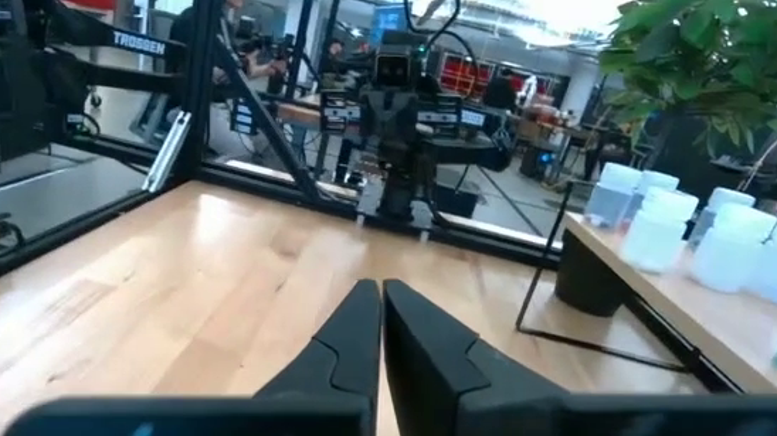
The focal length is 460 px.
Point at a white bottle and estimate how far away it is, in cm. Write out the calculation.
Position in the image: (728, 252)
Endpoints: (713, 288), (748, 207)
Apparent size = sqrt((748 - 713)^2 + (288 - 207)^2) = 88 px
Physical size ≈ 6.3 cm
Depth = focal length * physical size / apparent size = 460 * 6.3 / 88 = 32.9 cm
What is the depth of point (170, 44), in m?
0.863
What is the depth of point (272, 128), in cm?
76.0
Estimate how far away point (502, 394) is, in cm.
5.8
